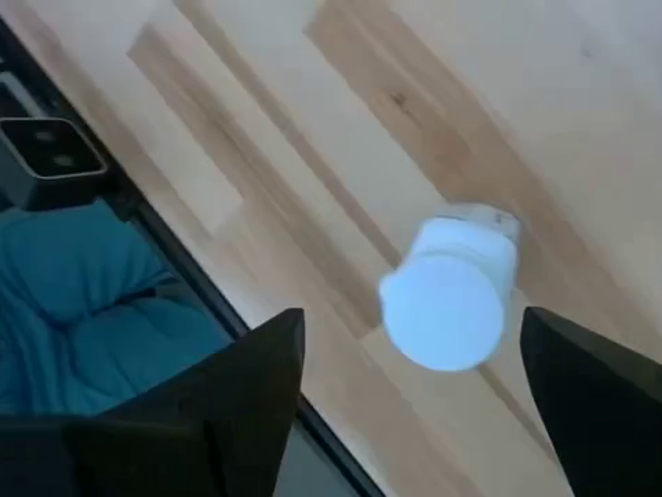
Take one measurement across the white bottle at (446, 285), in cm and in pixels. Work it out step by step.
Actual span: about 3.8 cm
Endpoints: (387, 275), (510, 296)
Span in pixels = sqrt((510 - 387)^2 + (296 - 275)^2) = 125 px
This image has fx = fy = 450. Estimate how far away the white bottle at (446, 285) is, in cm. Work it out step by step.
Depth = focal length * actual span / span in pixels = 450 * 3.8 / 125 = 13.7 cm
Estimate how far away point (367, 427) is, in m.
0.255
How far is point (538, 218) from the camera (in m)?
0.199
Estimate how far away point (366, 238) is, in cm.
22.9
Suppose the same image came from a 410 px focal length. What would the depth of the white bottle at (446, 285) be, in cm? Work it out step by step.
Depth = focal length * actual span / span in pixels = 410 * 3.8 / 125 = 12.5 cm
